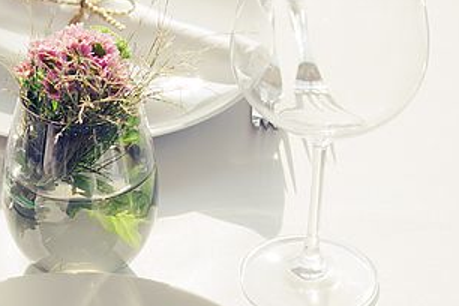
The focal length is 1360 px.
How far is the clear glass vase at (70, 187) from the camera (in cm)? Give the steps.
Edge pixels: (80, 126), (80, 272)
Physical size ≈ 8.7 cm
Size in the image = 272 − 126 = 146 px
Distance = focal length × physical size / size in the image = 1360 × 8.7 / 146 = 81.0 cm
